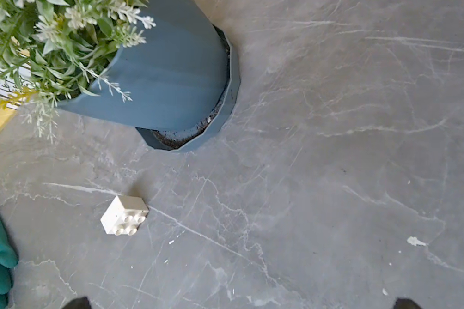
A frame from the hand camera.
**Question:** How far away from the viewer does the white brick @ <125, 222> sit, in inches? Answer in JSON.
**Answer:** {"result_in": 12.6}

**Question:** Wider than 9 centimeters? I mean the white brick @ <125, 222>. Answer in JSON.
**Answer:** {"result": false}

